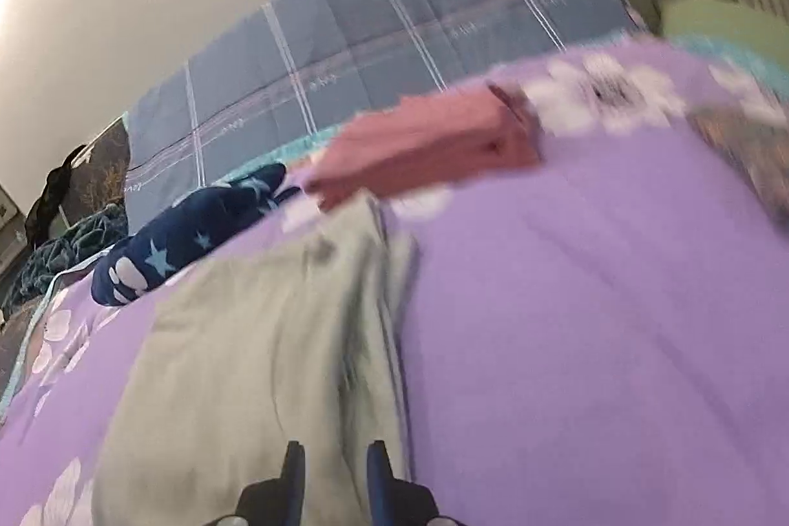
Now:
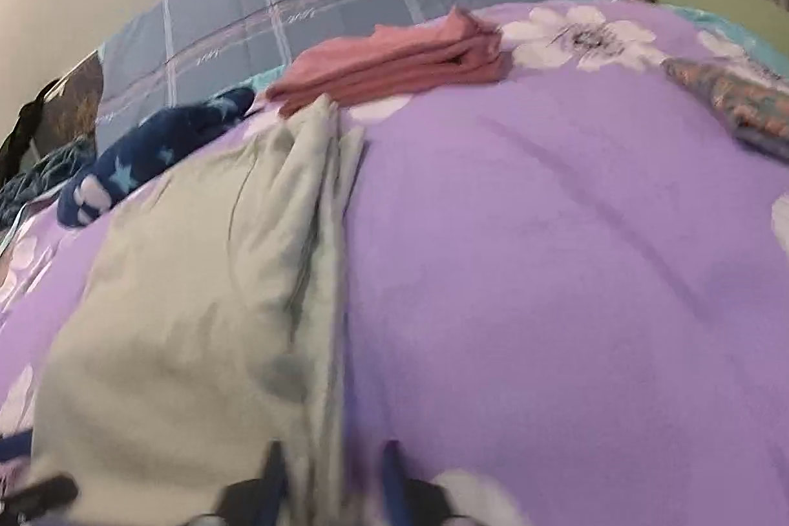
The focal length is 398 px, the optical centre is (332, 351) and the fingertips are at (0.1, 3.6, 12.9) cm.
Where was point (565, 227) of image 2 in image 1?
[611, 344]
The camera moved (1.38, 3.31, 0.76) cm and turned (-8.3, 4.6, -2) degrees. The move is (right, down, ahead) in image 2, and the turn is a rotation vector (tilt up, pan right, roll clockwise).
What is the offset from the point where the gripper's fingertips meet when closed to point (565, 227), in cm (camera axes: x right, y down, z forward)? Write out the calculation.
Same point in image 1: (611, 344)
Lens distortion: too large to triangulate
Estimated depth ≈ 12.2 cm
Right of the camera ≈ 8.5 cm
Down from the camera ≈ -4.5 cm
From the fingertips = (right, down, depth) - fingertips = (8.5, -4.5, 12.2) - (0.1, 3.6, 12.9) = (8.4, -8.1, -0.7) cm
Between the fingers? no
